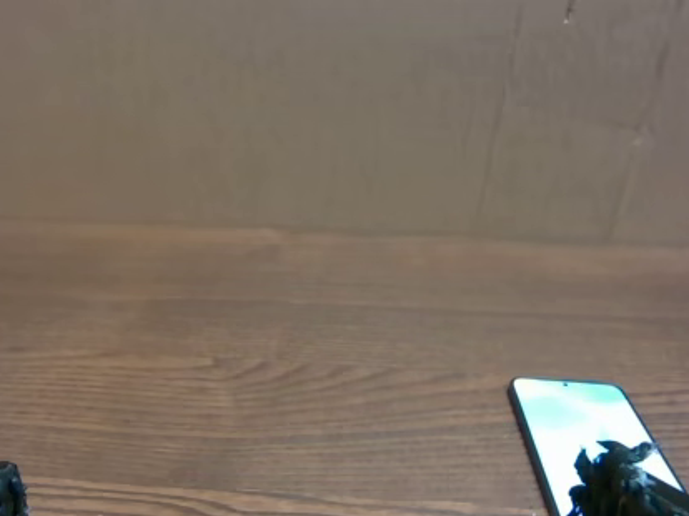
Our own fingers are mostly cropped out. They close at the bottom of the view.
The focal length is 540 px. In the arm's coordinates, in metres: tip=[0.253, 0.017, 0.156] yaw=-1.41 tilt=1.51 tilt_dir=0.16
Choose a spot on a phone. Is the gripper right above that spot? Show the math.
Phone: at (573, 413)
Spot straight below the gripper: below the picture
Error right in the picture ≈ 0.186 m
Error up in the picture ≈ 0.200 m
Picture right, in the arm's axes = (cos(yaw), sin(yaw)) = (cos(-1.41), sin(-1.41)) = (0.160, -0.987)
Picture up, in the arm's axes = (-sin(yaw), cos(yaw)) = (0.987, 0.160)
Move = error right × picture right + error up × picture up = 0.186 × (0.160, -0.987) + 0.200 × (0.987, 0.160) = (0.227, -0.152) m
Target = tip + move = (0.253, 0.017) + (0.227, -0.152) = (0.480, -0.135) m
Distance to move = √(0.227² + (-0.152)²) = 0.273 m
Lined up (within 0.02 m)? 0.273 ≥ 0.02, so no
